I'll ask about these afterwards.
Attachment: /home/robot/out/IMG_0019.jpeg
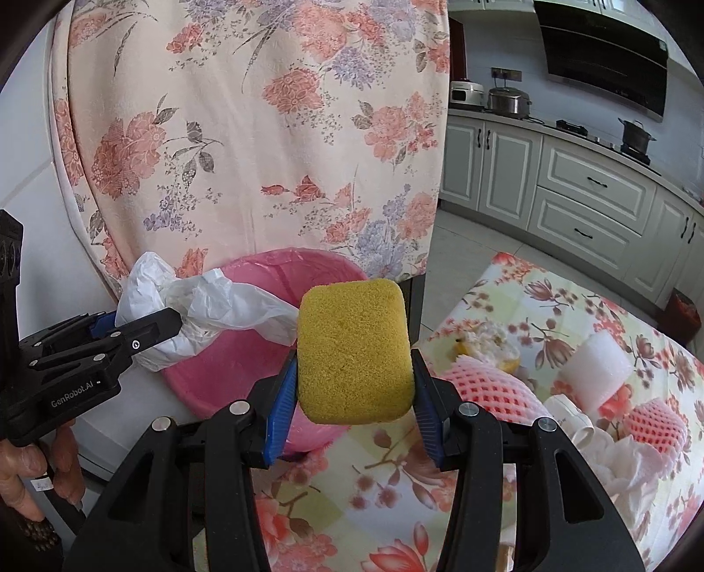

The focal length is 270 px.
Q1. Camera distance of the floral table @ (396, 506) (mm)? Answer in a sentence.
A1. The z-distance from the camera to the floral table @ (396, 506) is 174 mm.

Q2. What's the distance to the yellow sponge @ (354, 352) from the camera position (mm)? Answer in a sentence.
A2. From the lens, the yellow sponge @ (354, 352) is about 108 mm away.

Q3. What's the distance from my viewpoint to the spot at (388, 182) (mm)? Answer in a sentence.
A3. The distance from the camera to the spot at (388, 182) is 499 mm.

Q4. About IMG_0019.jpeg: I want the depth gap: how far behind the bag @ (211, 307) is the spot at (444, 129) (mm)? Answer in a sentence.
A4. Subtracting the depth of the bag @ (211, 307) from that of the spot at (444, 129) gives 379 mm.

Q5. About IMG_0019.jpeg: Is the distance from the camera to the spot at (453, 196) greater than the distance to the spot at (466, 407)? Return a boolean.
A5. True

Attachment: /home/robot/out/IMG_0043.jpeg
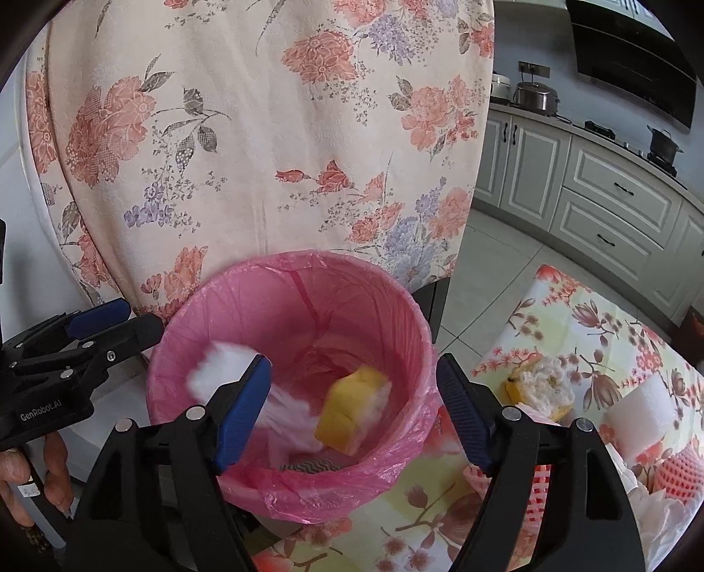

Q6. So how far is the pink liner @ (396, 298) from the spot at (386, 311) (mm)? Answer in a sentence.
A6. The actual distance between the pink liner @ (396, 298) and the spot at (386, 311) is close to 31 mm.

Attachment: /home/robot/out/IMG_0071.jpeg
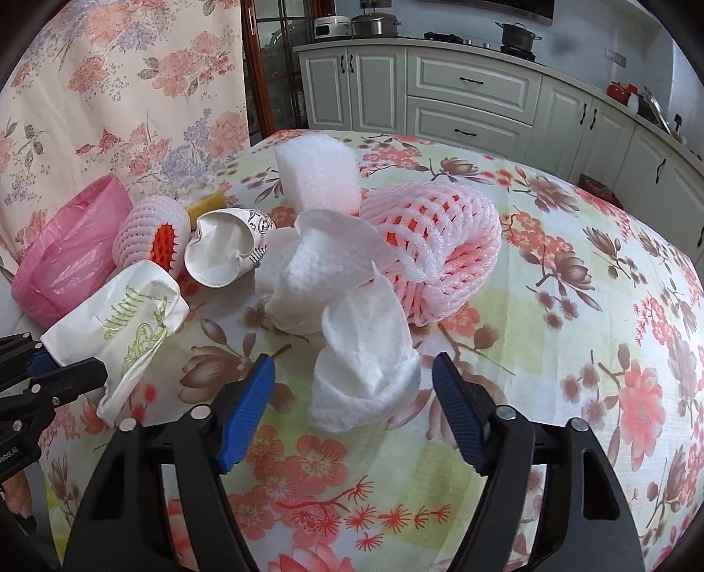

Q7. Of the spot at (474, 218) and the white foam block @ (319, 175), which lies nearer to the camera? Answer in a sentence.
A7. The nearer to the camera, of the spot at (474, 218) and the white foam block @ (319, 175), is the spot at (474, 218).

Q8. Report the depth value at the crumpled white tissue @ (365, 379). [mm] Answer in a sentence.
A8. Judging by eye, the crumpled white tissue @ (365, 379) is 102 mm from the camera.

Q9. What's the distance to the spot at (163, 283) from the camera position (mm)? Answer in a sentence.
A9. The estimated depth of the spot at (163, 283) from the camera is 118 mm.

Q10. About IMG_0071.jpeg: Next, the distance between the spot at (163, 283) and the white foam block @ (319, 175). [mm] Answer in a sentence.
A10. A straight line from the spot at (163, 283) to the white foam block @ (319, 175) would be 132 mm long.

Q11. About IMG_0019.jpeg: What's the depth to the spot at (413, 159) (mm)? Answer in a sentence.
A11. The image puts the spot at (413, 159) at a depth of 509 mm.

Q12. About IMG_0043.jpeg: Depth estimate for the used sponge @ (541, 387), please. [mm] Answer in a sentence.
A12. Looking through the camera, the used sponge @ (541, 387) is about 190 mm away.

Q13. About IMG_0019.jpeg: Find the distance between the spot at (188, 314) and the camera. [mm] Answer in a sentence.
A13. In camera coordinates, the spot at (188, 314) has a depth of 130 mm.

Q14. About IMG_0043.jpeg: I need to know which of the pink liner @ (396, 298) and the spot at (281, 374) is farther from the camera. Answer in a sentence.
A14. Of the pink liner @ (396, 298) and the spot at (281, 374), the one sitting further away is the spot at (281, 374).

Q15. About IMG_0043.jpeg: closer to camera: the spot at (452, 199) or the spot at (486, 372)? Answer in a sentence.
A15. Of the spot at (452, 199) and the spot at (486, 372), the shallower in depth is the spot at (486, 372).

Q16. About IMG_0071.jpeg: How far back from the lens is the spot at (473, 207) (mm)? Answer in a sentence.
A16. Relative to the camera, the spot at (473, 207) sits at a depth of 115 mm.

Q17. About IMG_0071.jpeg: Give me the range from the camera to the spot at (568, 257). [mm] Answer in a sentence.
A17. The spot at (568, 257) appears at a camera distance of 188 mm.

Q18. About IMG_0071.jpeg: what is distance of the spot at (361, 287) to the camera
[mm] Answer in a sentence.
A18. Measured from the camera, the spot at (361, 287) is 112 mm away.

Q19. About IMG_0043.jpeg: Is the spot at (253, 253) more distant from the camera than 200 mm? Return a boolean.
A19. True

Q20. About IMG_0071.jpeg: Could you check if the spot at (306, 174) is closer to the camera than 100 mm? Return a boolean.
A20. False

